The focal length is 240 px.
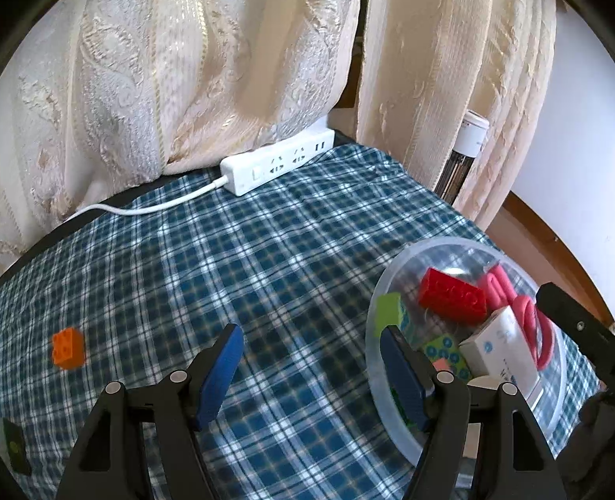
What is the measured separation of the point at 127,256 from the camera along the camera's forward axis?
0.706 ft

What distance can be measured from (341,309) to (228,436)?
0.130 metres

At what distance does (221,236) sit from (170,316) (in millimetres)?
98

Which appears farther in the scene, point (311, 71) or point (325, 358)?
point (311, 71)

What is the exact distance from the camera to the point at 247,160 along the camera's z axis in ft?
0.880

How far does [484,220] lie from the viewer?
1.131 metres

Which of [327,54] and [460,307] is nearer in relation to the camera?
[460,307]

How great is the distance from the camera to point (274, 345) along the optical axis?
16.8cm

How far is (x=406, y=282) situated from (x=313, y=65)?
0.243m

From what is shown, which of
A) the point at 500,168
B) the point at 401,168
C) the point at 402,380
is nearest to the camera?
the point at 402,380

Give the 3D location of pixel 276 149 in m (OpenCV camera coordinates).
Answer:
(-0.040, -0.129, 0.291)

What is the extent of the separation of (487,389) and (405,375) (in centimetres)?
3.5

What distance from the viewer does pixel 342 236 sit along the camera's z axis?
247mm

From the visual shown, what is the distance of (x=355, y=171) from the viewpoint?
34.0cm

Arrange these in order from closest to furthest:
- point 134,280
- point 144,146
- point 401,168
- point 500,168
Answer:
point 134,280 < point 144,146 < point 401,168 < point 500,168

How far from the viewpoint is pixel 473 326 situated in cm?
17.3

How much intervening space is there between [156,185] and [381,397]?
0.363 m

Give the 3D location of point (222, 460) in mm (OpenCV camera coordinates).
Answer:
(-57, 136, 106)

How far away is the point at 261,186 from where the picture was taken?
0.998ft

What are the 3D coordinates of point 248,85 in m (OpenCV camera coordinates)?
(-0.080, -0.225, 0.270)

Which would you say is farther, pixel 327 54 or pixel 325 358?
pixel 327 54

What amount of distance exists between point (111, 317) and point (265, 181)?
0.242 m

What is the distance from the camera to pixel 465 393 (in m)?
0.057
